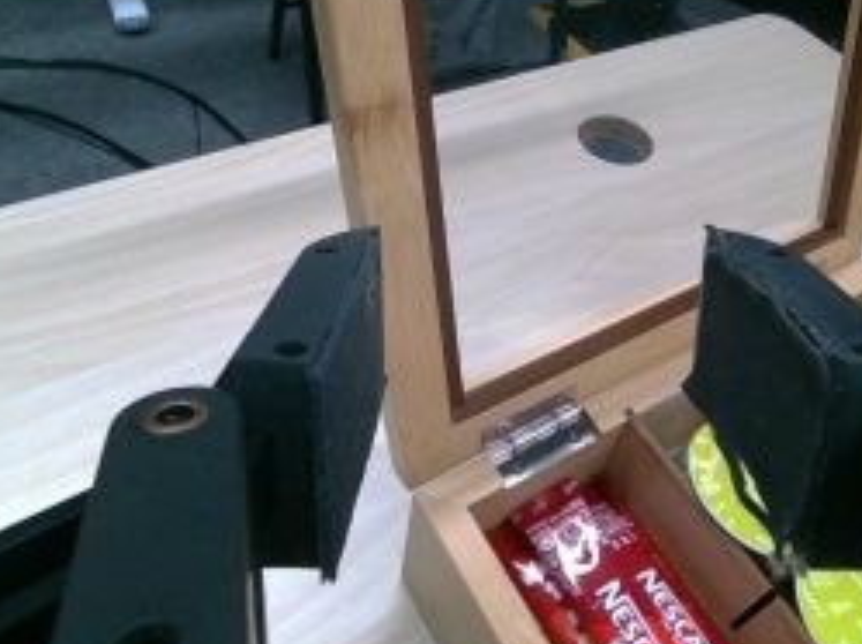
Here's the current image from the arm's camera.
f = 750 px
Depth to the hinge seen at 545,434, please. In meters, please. approximately 0.25 m
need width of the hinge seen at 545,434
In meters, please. approximately 0.02 m
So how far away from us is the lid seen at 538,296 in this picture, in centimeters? approximately 24 cm
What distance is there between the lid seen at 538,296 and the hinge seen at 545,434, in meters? approximately 0.05 m
